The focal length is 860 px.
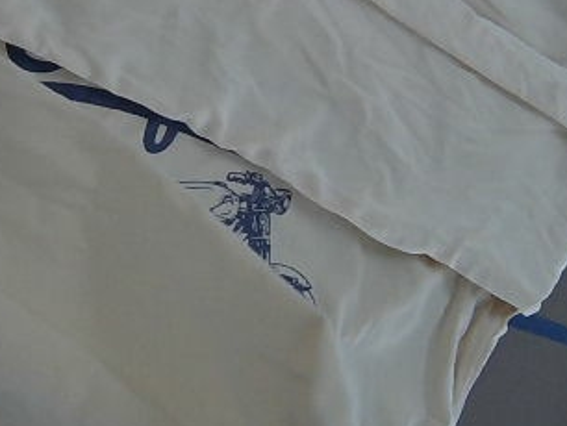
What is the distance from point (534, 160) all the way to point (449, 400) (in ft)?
0.422

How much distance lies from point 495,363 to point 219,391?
28.2 cm

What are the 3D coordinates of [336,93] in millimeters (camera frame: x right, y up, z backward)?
(24, 54, -387)

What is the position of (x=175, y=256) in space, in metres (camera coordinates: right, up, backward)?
(-0.028, -0.011, -0.227)

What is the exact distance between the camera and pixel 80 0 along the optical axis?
1.083ft

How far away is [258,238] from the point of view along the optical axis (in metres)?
0.386

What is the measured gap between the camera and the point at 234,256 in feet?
0.737

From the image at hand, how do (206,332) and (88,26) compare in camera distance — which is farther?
(88,26)

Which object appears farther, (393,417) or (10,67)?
(393,417)

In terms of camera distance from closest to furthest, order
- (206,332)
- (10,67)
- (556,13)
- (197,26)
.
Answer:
1. (206,332)
2. (10,67)
3. (197,26)
4. (556,13)

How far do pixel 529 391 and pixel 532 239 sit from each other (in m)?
0.090

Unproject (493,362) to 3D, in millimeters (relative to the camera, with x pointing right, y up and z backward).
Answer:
(110, -78, -461)

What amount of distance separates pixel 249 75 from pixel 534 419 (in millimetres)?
255

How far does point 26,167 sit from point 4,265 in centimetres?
2.8

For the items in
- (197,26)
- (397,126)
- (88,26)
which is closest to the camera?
(88,26)

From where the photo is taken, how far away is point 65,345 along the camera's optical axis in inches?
8.70

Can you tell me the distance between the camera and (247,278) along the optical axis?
22.1cm

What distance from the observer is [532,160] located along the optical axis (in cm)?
44.0

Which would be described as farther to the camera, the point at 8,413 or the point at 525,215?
the point at 525,215

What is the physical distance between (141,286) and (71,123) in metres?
0.052

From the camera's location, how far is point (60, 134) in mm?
239

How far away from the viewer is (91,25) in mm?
333

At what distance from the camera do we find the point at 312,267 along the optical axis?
399 millimetres
